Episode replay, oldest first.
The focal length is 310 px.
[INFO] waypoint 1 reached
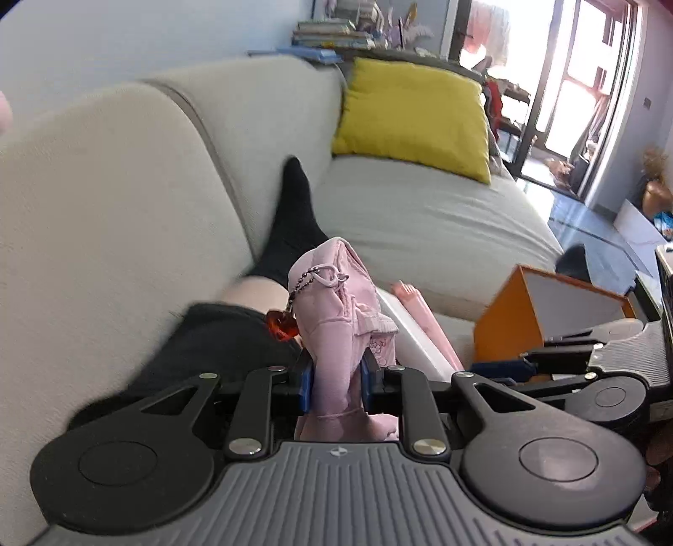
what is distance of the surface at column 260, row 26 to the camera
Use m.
0.689 metres
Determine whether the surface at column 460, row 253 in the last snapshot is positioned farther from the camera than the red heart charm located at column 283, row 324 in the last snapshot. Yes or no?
yes
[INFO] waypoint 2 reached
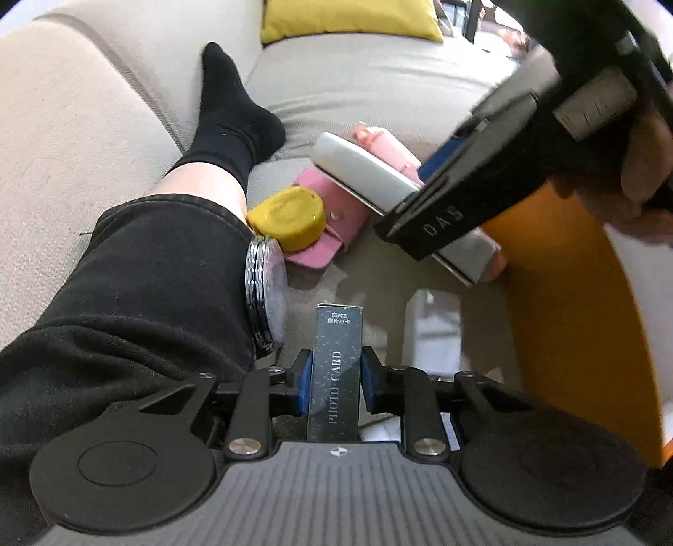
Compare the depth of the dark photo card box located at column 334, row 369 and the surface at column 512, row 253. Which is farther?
the surface at column 512, row 253
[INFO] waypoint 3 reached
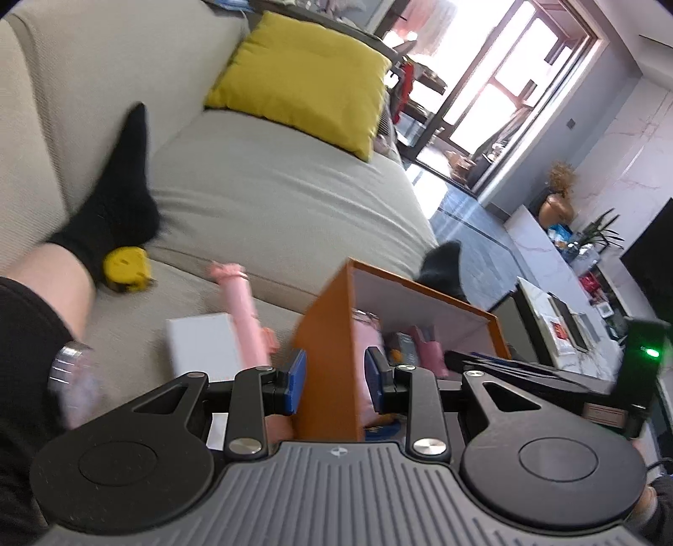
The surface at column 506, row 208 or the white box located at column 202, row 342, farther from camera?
the surface at column 506, row 208
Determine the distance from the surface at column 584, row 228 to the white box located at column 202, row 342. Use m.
2.889 metres
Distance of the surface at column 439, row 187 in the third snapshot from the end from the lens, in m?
0.698 metres
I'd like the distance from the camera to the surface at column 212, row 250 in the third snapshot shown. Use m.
0.360 metres
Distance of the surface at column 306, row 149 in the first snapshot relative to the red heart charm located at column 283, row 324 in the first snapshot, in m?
0.531 metres
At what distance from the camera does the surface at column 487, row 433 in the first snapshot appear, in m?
0.061 metres
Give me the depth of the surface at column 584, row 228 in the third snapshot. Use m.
2.046 metres
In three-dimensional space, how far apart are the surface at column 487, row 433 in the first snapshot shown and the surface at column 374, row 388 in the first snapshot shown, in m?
0.047 metres
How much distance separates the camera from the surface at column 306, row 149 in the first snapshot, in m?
0.599 metres
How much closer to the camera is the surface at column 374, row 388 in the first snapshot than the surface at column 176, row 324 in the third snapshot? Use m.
0.138 metres
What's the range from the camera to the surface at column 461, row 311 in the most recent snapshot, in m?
0.342 metres
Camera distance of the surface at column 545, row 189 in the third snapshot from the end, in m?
2.346 metres
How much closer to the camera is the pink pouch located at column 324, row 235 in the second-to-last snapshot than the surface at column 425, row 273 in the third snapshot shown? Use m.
0.315 metres
